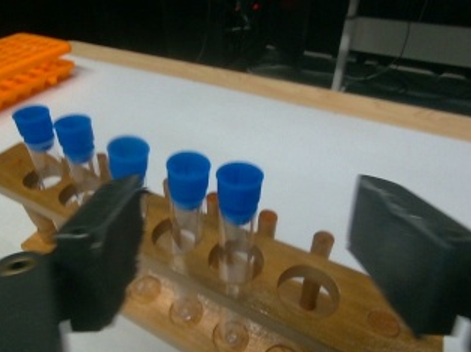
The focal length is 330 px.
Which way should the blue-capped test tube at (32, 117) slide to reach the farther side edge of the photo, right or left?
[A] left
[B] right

B

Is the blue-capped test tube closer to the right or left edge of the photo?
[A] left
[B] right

A

